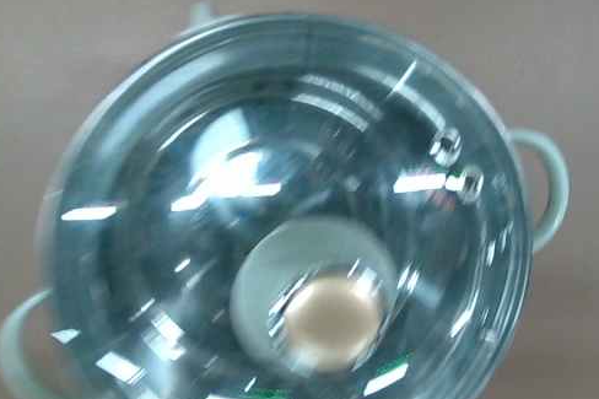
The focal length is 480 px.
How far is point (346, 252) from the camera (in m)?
0.191
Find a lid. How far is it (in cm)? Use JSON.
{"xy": [325, 300], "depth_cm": 17.9}
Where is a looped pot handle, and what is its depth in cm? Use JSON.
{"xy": [538, 143], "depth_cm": 25.7}
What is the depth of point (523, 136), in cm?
26.2
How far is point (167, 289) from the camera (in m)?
0.259
